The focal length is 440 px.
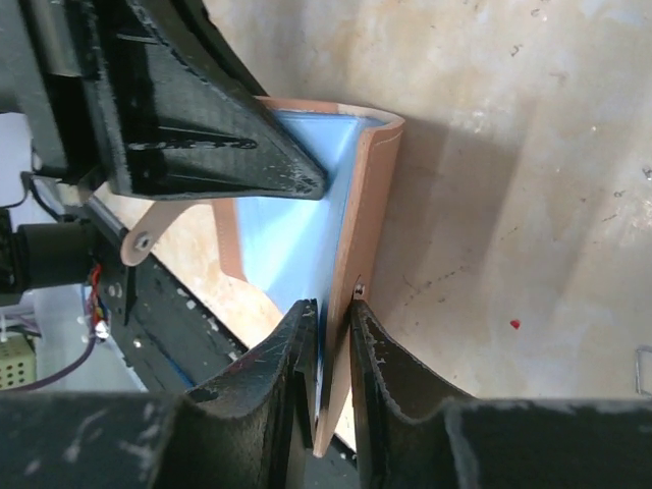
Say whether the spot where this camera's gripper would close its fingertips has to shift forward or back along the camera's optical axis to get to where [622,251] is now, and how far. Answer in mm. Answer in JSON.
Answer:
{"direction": "back", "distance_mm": 29}

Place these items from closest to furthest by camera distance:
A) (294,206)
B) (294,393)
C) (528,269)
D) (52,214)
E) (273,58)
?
(294,393), (528,269), (294,206), (273,58), (52,214)

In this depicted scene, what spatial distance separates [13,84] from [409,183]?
0.15m

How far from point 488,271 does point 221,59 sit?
5.16 inches

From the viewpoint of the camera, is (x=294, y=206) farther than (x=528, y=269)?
Yes

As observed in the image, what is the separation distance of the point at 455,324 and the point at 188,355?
23.0cm

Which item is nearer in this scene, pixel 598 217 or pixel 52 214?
pixel 598 217

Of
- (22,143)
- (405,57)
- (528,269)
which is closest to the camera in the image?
(528,269)

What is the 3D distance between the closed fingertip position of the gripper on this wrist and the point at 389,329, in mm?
48

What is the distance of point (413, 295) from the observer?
17.6cm

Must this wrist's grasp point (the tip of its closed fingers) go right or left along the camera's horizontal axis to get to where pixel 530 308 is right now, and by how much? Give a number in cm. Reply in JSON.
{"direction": "right", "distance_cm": 6.5}

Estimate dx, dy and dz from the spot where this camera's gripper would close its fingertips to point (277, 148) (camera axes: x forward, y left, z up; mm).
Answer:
(26, 21, 59)

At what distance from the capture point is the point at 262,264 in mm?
218

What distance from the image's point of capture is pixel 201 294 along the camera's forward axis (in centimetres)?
31.2

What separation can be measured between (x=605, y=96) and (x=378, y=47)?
0.295 ft

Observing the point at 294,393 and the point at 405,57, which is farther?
the point at 405,57

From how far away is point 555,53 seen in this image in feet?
0.42

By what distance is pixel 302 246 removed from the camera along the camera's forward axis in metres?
0.20

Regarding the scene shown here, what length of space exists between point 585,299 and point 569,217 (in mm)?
25

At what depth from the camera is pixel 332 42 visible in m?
0.20

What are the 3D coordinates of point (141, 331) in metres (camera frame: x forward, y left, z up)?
(0.387, 0.160, -0.076)

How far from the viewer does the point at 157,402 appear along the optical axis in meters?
0.03

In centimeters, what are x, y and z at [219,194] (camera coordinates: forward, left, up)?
(18.6, 4.4, 2.1)

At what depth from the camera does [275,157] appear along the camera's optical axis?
178 millimetres

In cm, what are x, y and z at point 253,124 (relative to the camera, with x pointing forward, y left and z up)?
(17.0, 2.8, 4.6)

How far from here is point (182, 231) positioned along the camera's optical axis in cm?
32.6

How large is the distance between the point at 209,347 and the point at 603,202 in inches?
10.18
